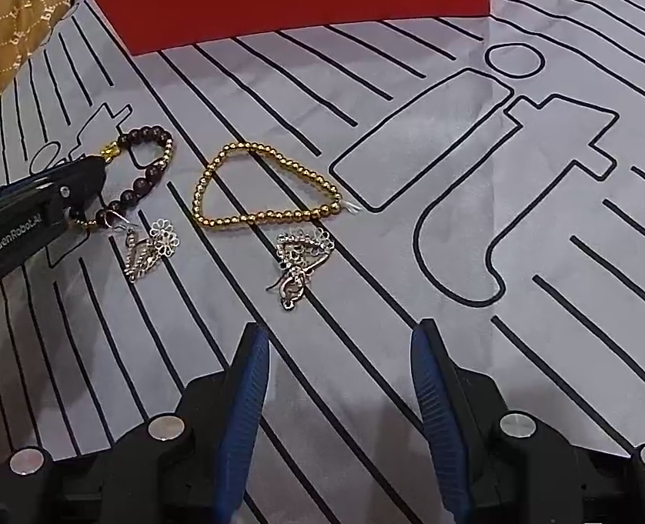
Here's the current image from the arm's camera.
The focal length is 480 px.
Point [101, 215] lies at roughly 0.205 metres from the camera.
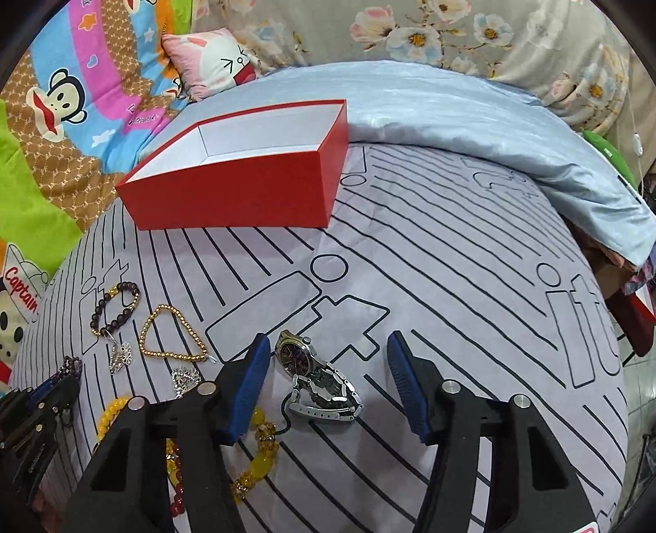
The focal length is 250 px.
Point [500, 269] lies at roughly 0.155 metres from the camera.
